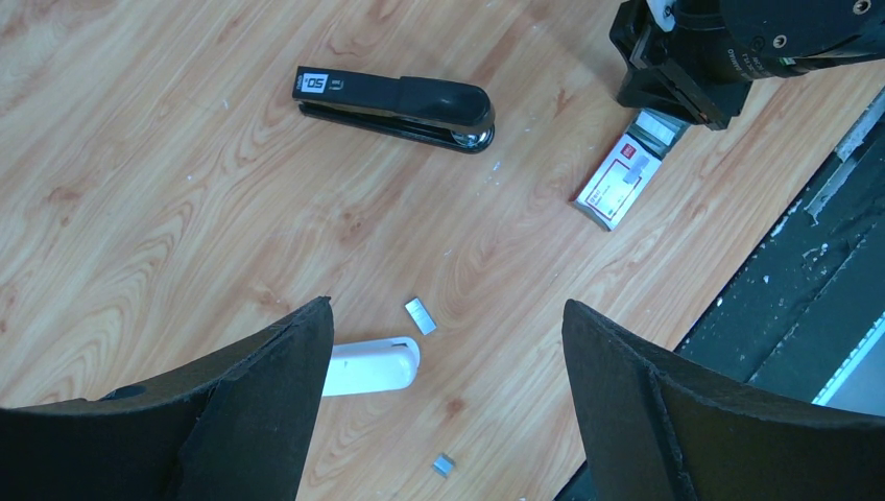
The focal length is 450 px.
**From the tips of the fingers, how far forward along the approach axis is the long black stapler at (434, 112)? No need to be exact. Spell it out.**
seven inches

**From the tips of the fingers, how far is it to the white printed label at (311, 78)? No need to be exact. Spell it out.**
nine inches

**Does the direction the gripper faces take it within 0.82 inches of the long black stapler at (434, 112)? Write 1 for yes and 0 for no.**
0

